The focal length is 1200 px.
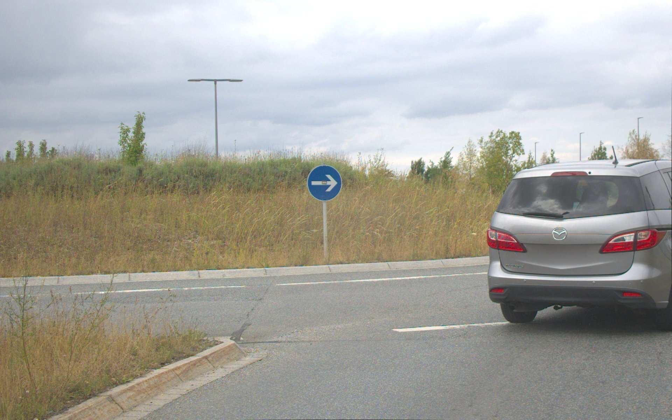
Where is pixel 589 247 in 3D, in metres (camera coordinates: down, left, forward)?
(0.36, -2.25, 10.53)

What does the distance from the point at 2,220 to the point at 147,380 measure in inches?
542

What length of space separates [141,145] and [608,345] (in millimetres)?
19161

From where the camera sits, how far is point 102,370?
27.4 feet

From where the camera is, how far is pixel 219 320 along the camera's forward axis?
12549 mm

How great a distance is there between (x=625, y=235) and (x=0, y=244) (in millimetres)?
13084

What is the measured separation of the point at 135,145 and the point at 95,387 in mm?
20894

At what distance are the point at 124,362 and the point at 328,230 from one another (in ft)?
41.8

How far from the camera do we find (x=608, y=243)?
10439 mm

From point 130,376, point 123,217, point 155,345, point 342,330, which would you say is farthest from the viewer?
point 123,217

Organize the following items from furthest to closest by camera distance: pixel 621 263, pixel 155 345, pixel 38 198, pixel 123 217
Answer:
pixel 38 198 → pixel 123 217 → pixel 621 263 → pixel 155 345

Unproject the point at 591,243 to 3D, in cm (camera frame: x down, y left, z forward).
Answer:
(33, -226, 1052)

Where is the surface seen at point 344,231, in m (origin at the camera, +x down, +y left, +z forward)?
(0.46, -0.20, 22.04)

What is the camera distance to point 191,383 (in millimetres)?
8776

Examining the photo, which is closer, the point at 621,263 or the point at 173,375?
the point at 173,375

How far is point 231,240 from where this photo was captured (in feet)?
69.0

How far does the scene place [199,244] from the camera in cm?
2071

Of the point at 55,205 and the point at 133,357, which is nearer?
the point at 133,357

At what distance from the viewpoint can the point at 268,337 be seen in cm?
1123

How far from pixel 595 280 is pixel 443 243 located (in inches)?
378

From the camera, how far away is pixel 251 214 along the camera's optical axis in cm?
2235

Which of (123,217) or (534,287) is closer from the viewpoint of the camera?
(534,287)

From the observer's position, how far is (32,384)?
7.79 meters
